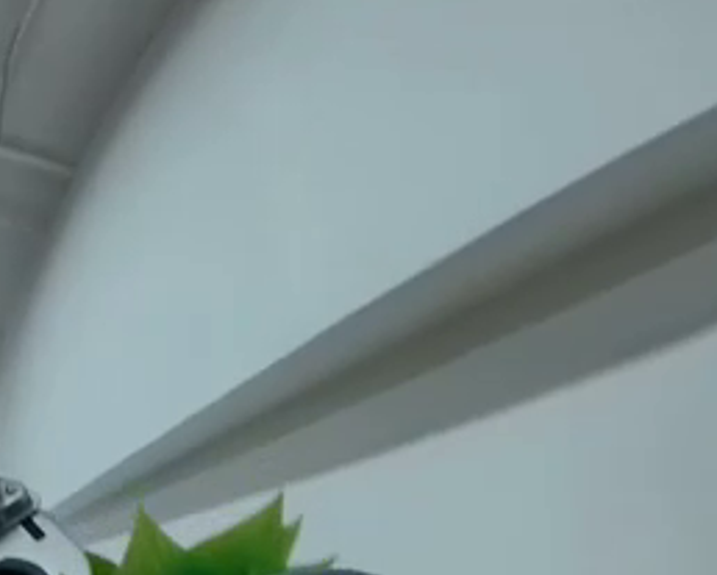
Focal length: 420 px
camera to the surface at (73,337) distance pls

roughly 125.4cm

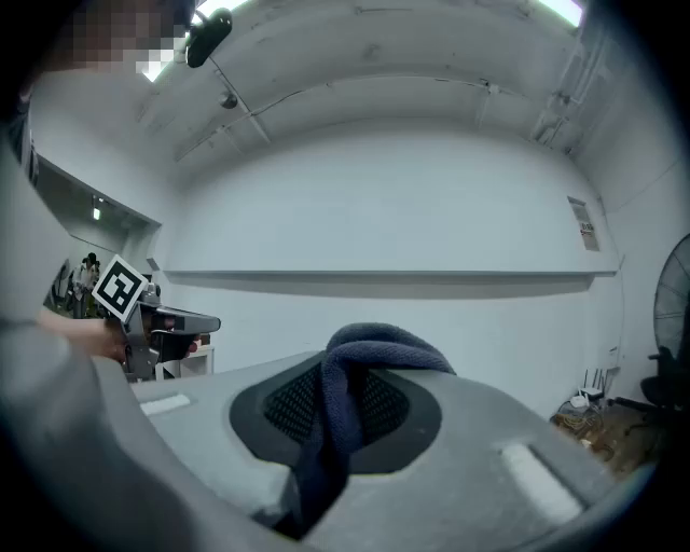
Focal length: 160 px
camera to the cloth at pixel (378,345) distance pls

roughly 8.4cm

